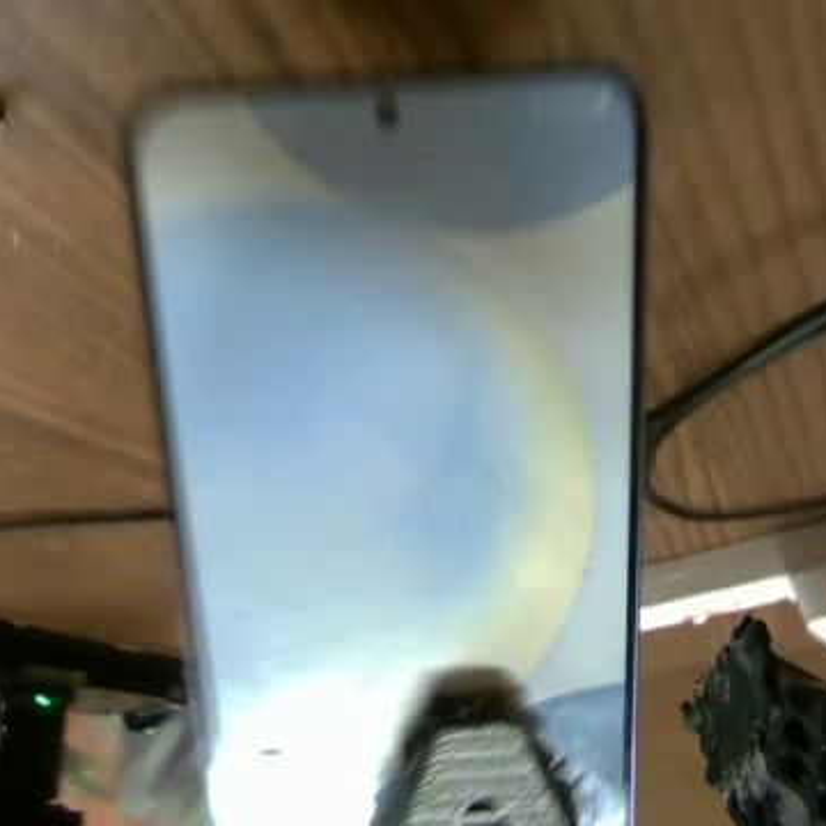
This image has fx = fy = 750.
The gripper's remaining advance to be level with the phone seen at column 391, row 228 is 0.03 metres.
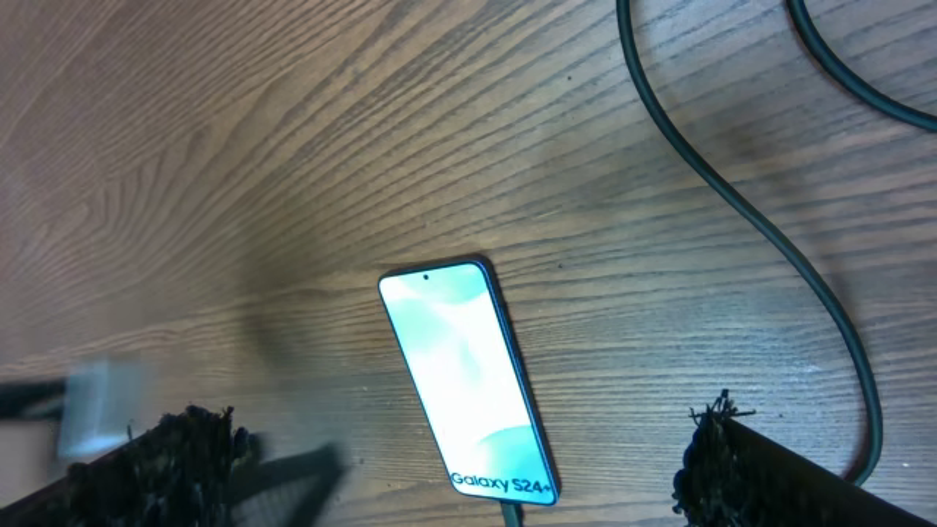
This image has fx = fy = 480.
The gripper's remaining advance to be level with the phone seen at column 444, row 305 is 0.16 metres.
